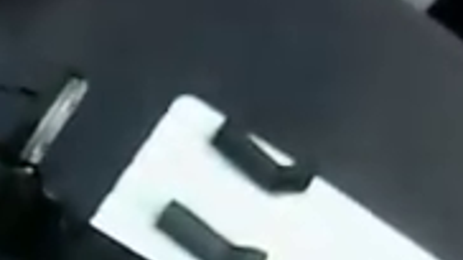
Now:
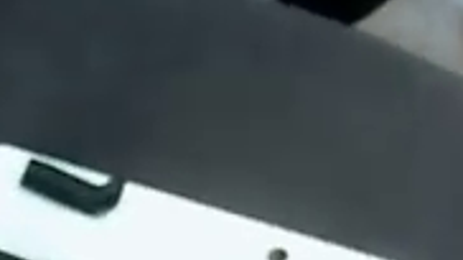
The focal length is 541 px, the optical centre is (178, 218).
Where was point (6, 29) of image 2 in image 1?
out of view
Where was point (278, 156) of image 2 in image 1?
[438, 185]
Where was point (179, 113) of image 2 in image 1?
[361, 117]
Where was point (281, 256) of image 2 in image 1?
out of view
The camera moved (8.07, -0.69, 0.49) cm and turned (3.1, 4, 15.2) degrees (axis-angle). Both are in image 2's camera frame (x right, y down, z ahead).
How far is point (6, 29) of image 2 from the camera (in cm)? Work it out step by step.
Same point in image 1: out of view, so can't triangulate
Depth by eye ≈ 36.9 cm
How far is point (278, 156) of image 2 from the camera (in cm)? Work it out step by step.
Same point in image 1: (438, 185)
Lens distortion: too large to triangulate
Depth by eye ≈ 35.7 cm
